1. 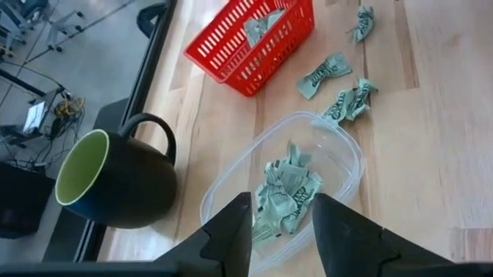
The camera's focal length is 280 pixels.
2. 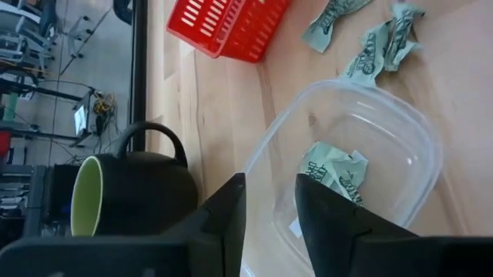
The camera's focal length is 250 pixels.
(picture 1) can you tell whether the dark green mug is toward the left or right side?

left

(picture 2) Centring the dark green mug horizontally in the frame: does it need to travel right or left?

right

